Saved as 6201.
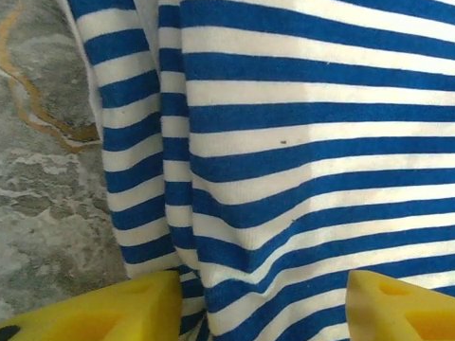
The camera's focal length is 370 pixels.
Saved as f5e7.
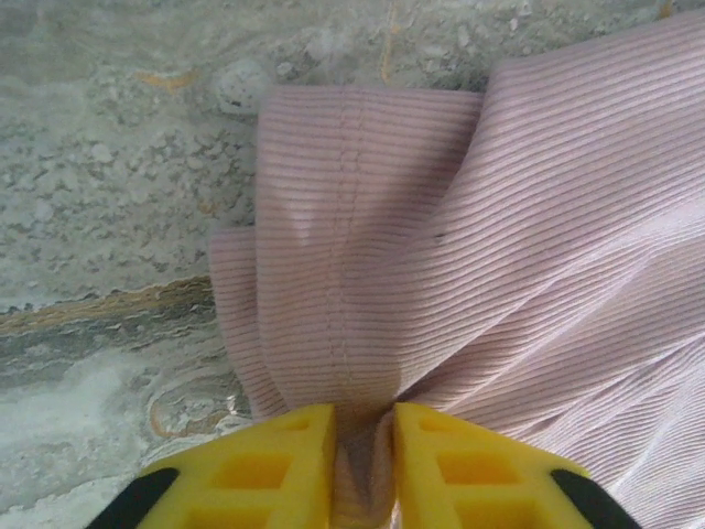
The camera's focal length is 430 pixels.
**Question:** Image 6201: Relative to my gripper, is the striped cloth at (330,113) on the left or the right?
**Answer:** right

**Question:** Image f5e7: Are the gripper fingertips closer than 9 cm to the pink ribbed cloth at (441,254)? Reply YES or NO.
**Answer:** YES

